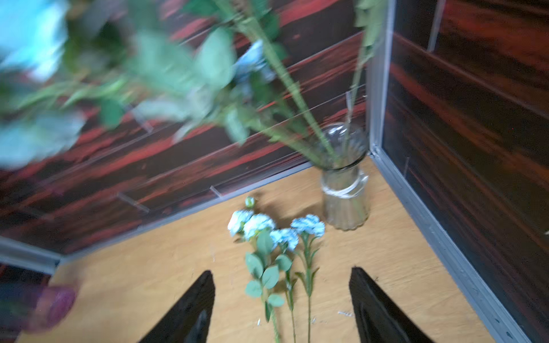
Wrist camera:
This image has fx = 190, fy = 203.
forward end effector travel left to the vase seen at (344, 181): 223mm
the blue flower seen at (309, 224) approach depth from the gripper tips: 260mm
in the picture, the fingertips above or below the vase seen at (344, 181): Below
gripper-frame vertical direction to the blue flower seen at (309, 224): Down
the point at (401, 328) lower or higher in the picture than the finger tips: Lower
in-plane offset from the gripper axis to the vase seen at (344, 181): Right: 111mm, down: 75mm
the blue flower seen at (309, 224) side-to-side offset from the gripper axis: Right: 67mm
